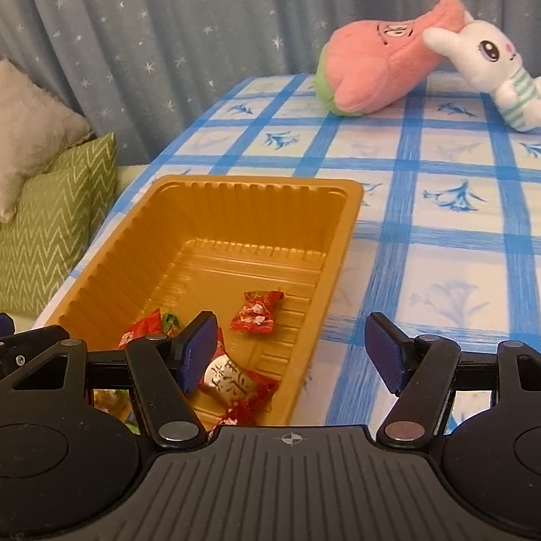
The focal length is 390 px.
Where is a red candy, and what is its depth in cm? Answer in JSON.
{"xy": [256, 311], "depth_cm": 29.5}
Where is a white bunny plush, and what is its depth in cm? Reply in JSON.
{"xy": [506, 74], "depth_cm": 39.9}
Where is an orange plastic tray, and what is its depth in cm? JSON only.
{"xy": [347, 226], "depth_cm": 28.3}
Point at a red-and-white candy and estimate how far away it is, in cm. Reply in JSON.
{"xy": [233, 382], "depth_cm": 24.0}
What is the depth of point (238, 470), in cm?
4.8
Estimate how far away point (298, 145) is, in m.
0.510
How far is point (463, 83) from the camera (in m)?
0.585
